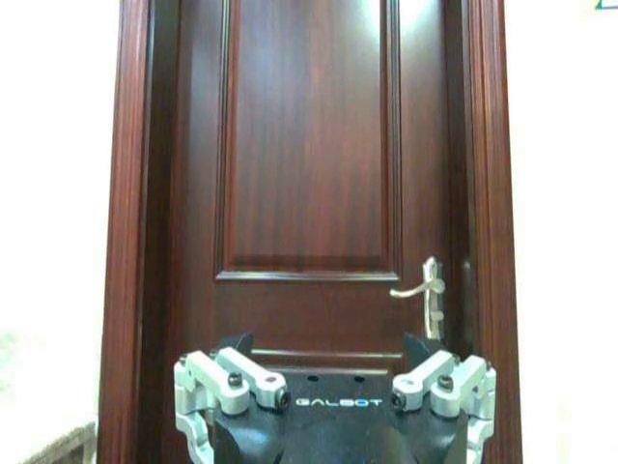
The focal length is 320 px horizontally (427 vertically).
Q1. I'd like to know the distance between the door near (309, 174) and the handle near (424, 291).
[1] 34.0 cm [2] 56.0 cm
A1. [1]

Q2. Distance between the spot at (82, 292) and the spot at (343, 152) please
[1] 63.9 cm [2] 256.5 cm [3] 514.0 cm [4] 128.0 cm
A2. [1]

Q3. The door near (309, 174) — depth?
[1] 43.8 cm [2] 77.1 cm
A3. [2]

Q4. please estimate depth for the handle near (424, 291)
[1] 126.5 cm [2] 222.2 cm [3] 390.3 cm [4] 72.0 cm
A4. [4]

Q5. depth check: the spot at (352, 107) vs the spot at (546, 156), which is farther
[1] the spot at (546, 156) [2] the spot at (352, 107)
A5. [2]

